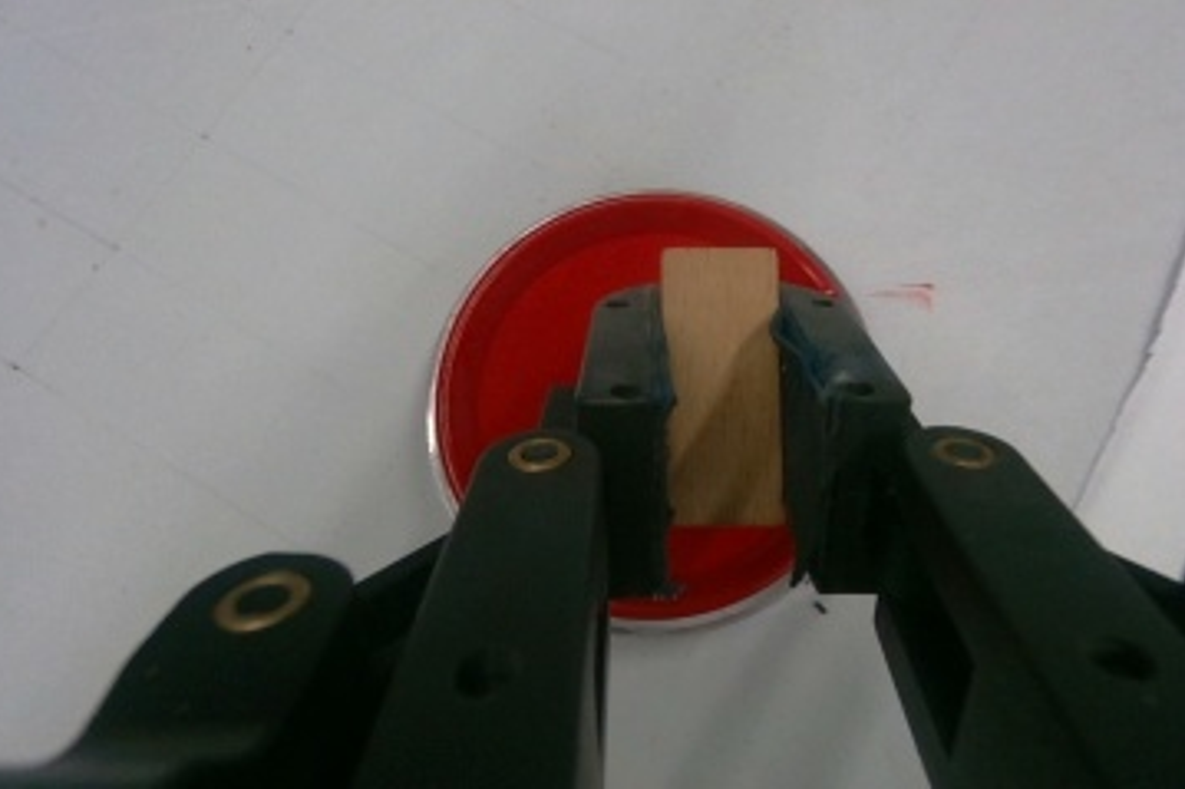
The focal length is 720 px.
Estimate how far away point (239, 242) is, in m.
0.148
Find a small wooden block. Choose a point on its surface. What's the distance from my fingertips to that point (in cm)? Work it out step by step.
Where the fingertips would meet: pixel (708, 362), depth ≈ 10.8 cm
Small wooden block: pixel (717, 282), depth ≈ 10.3 cm
Forward = object depth − fingertip depth = 10.3 − 10.8 = -0.5 cm
Right of the fingertips ≈ 0.1 cm
Down from the fingertips ≈ -1.1 cm
Straight-line distance = √(forward² + right² + down²) = √((-0.5)² + 0.1² + (-1.1)²) = 1.2 cm
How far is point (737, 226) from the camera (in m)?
0.131
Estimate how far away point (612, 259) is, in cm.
13.2
